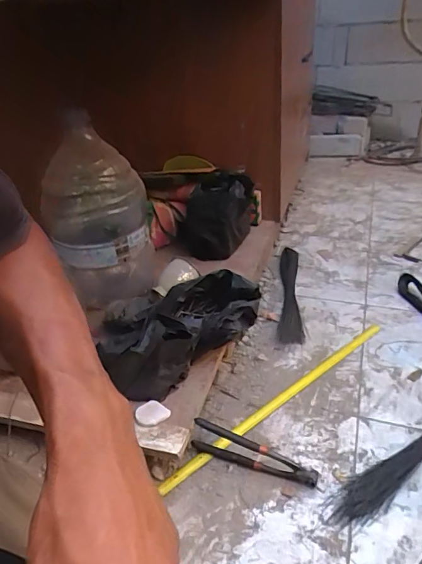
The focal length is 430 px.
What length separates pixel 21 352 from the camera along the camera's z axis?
0.30 metres

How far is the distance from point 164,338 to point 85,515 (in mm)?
554

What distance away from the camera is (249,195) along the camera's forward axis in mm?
1185

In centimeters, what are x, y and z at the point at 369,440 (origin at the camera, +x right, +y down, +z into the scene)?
(29.6, 29.5, 80.6)

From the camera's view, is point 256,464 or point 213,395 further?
point 213,395

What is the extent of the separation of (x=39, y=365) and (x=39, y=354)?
10 millimetres

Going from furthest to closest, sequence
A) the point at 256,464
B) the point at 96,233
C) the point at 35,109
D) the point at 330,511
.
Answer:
1. the point at 96,233
2. the point at 35,109
3. the point at 256,464
4. the point at 330,511

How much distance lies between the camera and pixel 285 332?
107.6cm

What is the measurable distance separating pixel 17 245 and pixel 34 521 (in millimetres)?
196

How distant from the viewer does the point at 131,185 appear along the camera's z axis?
3.171 feet

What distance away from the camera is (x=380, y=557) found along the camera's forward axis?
2.085ft

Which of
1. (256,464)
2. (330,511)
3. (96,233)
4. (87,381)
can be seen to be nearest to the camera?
(87,381)

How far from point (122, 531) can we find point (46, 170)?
84.2 centimetres

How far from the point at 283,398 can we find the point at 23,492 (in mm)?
595

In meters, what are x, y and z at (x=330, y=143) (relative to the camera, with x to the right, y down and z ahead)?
(0.667, -0.772, 2.406)

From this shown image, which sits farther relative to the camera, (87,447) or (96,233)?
(96,233)

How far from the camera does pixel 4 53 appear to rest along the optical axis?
0.85 meters

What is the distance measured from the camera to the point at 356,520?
2.228ft

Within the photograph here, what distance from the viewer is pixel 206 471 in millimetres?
766

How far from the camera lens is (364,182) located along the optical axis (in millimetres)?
2009

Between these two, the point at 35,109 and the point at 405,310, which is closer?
the point at 35,109

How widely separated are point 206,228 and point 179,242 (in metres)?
0.13

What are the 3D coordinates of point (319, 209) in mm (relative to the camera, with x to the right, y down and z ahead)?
(442, -298, 1764)
